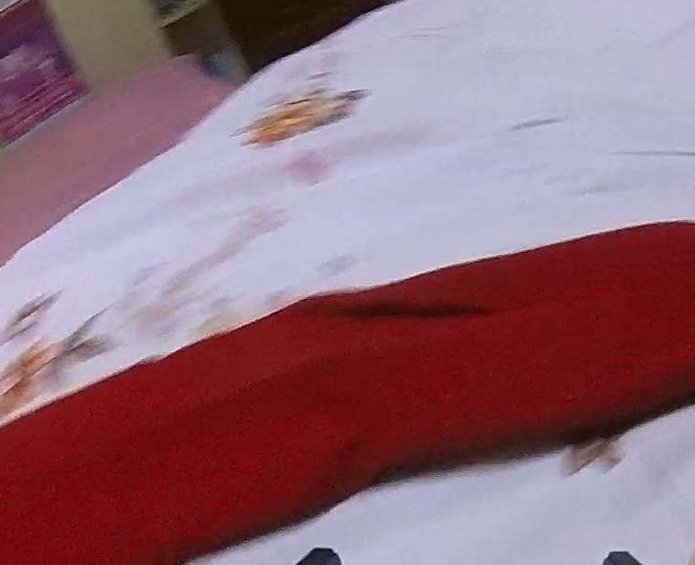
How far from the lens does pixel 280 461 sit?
247 millimetres

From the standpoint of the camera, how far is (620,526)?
0.182 m

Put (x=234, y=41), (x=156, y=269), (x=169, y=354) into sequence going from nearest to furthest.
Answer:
(x=169, y=354), (x=156, y=269), (x=234, y=41)

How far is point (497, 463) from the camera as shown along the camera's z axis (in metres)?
0.218

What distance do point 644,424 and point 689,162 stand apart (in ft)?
0.524

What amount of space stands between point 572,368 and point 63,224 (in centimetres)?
46.9

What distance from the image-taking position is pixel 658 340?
22.4 centimetres

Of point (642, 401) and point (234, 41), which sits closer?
point (642, 401)

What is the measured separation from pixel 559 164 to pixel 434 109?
0.118m

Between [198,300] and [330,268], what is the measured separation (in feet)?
0.257

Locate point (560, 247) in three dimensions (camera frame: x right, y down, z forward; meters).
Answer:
(0.090, -0.017, 0.285)

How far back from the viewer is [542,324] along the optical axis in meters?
0.253

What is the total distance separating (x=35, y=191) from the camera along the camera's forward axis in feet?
4.995

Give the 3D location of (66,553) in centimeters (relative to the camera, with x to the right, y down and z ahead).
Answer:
(-12.5, 10.8, 26.0)

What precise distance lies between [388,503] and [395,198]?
0.193 metres

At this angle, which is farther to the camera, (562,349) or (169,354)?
(169,354)

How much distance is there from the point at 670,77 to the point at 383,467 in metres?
0.289

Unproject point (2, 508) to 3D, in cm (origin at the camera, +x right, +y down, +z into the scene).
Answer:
(-17.8, 10.2, 29.9)

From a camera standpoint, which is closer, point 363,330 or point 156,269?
point 363,330

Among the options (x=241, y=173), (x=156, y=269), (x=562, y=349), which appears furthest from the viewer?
(x=241, y=173)

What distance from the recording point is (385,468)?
9.09 inches

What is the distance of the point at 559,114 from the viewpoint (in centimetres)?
37.8

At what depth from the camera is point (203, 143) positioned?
550 millimetres
